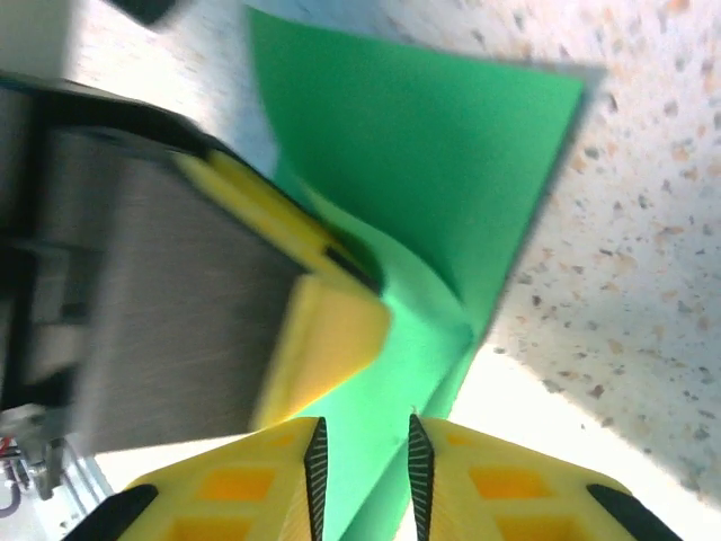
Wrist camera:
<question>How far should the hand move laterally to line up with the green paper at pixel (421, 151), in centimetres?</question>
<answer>1.5 cm to the right.</answer>
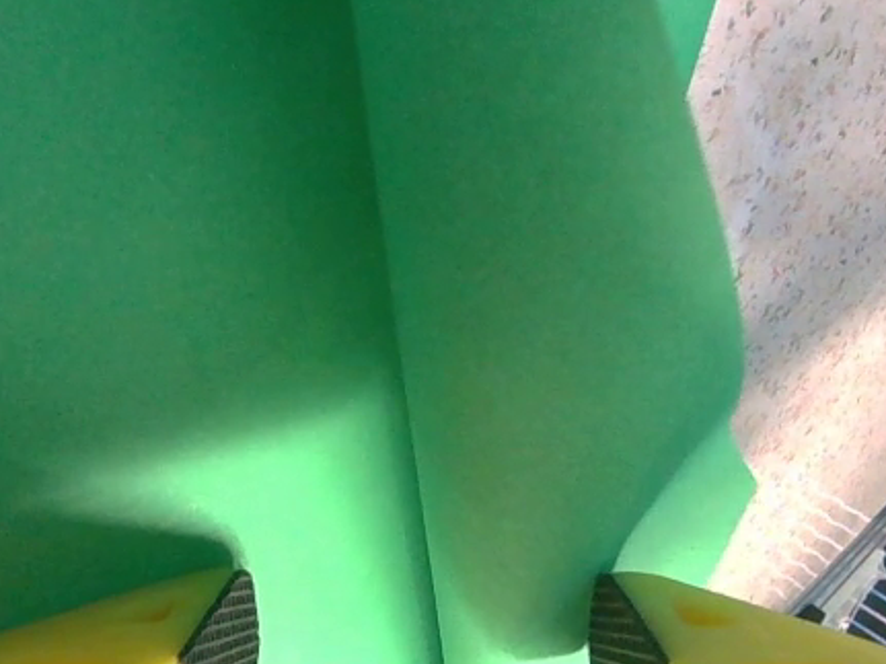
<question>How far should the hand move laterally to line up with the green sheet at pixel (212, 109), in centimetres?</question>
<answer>1.7 cm to the left.</answer>
